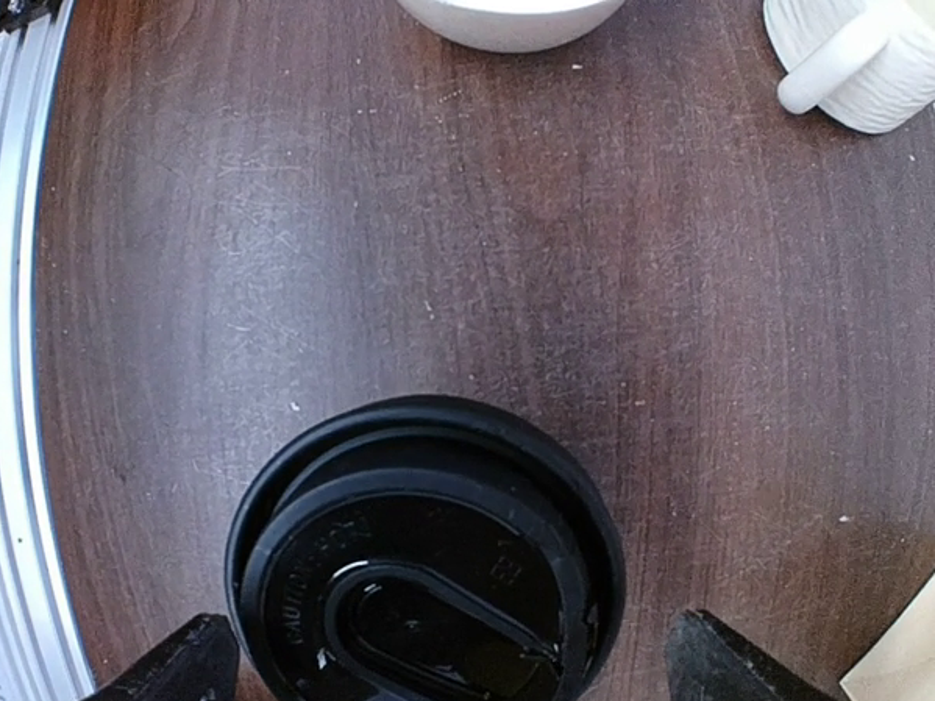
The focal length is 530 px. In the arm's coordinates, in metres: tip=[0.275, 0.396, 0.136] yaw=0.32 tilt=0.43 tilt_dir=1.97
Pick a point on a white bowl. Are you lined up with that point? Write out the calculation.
White bowl: pixel (486, 24)
Spot straight below the gripper: (452, 648)
Offset right in the picture ≈ 0.013 m
Offset up in the picture ≈ 0.177 m
Picture right, in the arm's axes = (cos(yaw), sin(yaw)) = (cos(0.32), sin(0.32)) = (0.949, 0.315)
Picture up, in the arm's axes = (-sin(yaw), cos(yaw)) = (-0.315, 0.949)
Move = offset right · picture right + offset up · picture up = 0.013 · (0.949, 0.315) + 0.177 · (-0.315, 0.949) = (-0.043, 0.172) m
Goal = tip + move = (0.275, 0.396) + (-0.043, 0.172) = (0.232, 0.568) m
Distance to move = √((-0.043)² + 0.172²) = 0.177 m
Lined up (within 0.02 m)? 0.177 ≥ 0.02, so no
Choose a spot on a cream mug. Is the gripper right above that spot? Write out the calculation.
Cream mug: pixel (857, 58)
Spot straight below the gripper: (452, 648)
Offset right in the picture ≈ 0.156 m
Offset up in the picture ≈ 0.172 m
Picture right, in the arm's axes = (cos(yaw), sin(yaw)) = (cos(0.32), sin(0.32)) = (0.949, 0.315)
Picture up, in the arm's axes = (-sin(yaw), cos(yaw)) = (-0.315, 0.949)
Move = offset right · picture right + offset up · picture up = 0.156 · (0.949, 0.315) + 0.172 · (-0.315, 0.949) = (0.094, 0.212) m
Goal = tip + move = (0.275, 0.396) + (0.094, 0.212) = (0.369, 0.608) m
Distance to move = √(0.094² + 0.212²) = 0.232 m
Lined up (within 0.02 m)? 0.232 ≥ 0.02, so no
